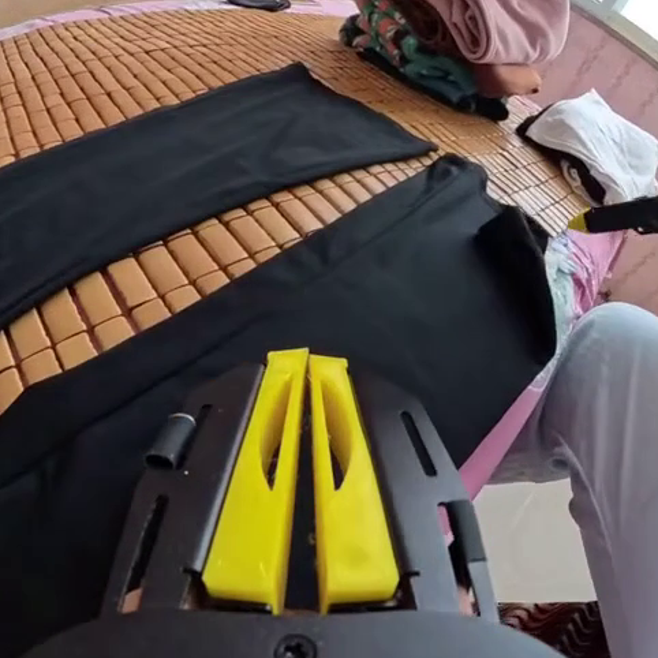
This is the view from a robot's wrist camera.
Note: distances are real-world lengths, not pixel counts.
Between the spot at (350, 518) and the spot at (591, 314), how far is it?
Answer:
0.526 meters
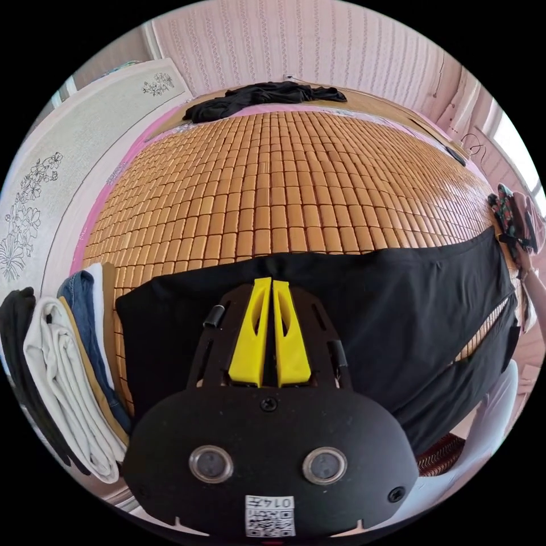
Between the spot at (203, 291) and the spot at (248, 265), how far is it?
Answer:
0.074 meters
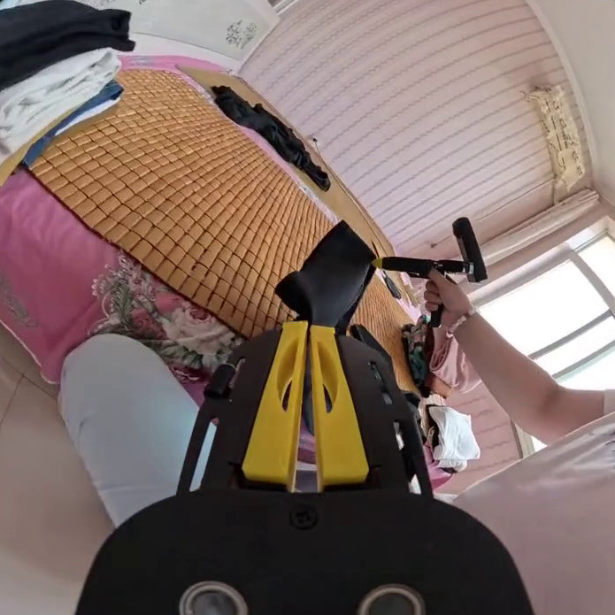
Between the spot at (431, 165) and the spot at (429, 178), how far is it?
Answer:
0.144 meters
